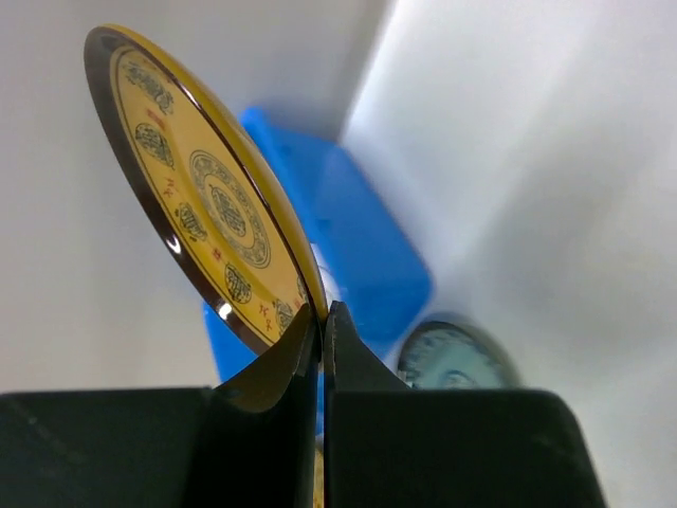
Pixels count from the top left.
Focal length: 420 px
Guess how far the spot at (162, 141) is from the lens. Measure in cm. 17.9
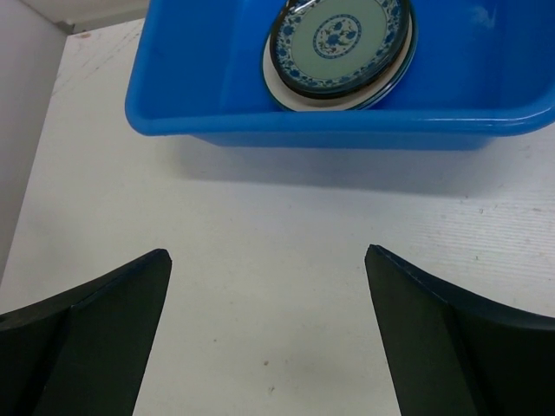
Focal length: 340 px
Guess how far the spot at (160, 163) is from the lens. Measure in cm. 49.8
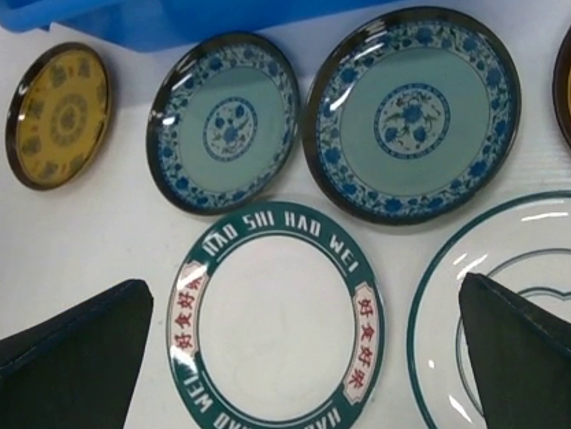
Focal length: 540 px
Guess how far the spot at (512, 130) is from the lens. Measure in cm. 31.6
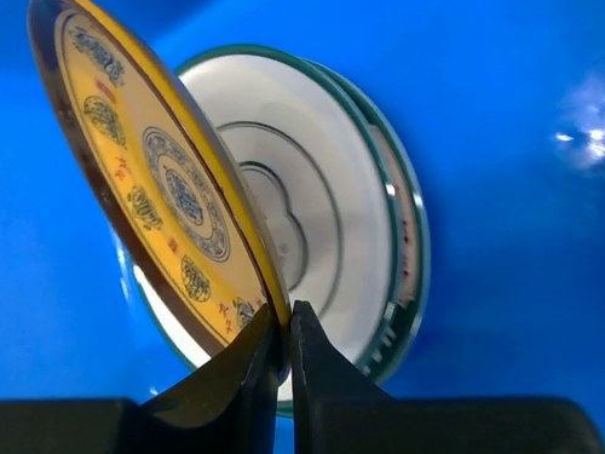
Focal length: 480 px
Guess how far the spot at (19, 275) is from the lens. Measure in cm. 30.7
